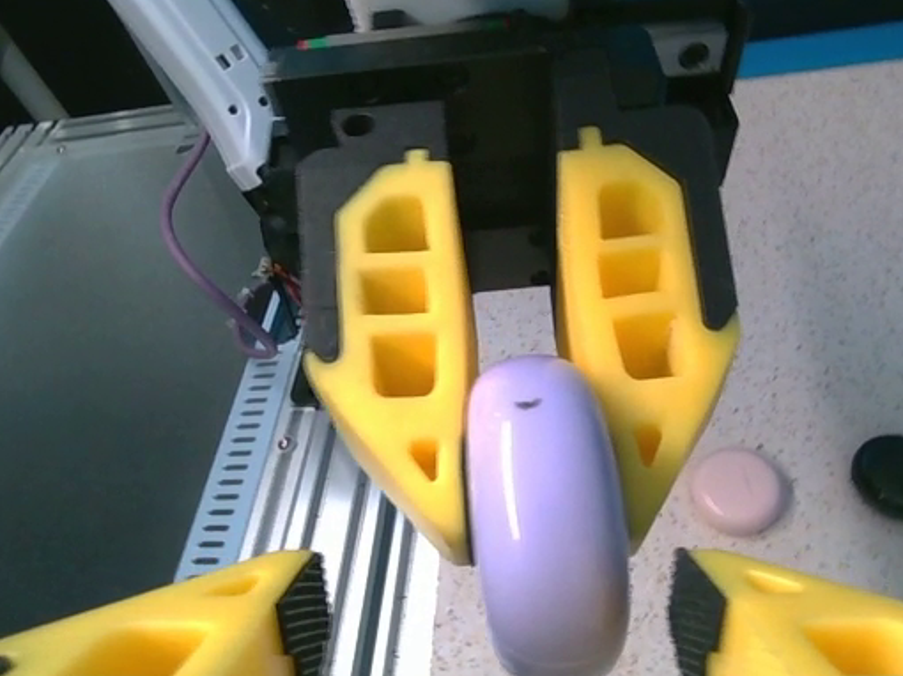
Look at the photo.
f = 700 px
You point straight at the lilac round case seen at (549, 542) after moving 6 mm right and 11 mm up.
